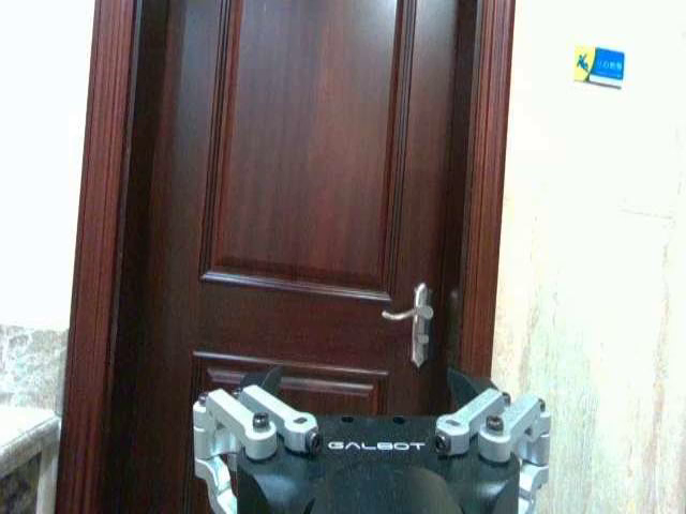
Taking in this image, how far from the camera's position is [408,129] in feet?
2.728

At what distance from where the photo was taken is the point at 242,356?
0.779 meters

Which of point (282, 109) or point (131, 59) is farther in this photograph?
point (282, 109)

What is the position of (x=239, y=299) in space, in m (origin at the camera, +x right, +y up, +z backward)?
(-0.244, -0.065, -0.781)

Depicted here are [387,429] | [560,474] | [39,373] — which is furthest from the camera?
[560,474]

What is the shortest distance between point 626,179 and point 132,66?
106.0cm

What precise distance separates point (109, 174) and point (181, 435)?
1.426 feet

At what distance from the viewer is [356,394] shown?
0.803 meters

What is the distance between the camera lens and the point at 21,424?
0.590 metres

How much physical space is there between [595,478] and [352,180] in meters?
0.730

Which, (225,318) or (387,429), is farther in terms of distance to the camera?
(225,318)

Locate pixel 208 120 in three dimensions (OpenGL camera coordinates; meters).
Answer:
(-0.316, 0.238, -0.783)

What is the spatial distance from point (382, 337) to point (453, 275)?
19.4 centimetres

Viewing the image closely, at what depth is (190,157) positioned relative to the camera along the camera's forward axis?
77.6 cm

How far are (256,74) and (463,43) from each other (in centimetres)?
48.6

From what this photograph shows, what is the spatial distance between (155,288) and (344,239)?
425mm

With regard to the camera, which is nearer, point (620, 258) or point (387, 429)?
point (387, 429)

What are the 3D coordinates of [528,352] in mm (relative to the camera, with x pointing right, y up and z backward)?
(389, -149, -748)

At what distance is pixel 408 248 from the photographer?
0.824 metres

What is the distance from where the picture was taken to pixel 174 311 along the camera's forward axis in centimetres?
76.5

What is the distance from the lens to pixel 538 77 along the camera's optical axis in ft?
2.510

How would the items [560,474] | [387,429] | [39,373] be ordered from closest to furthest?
[387,429]
[39,373]
[560,474]

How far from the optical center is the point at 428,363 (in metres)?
0.816
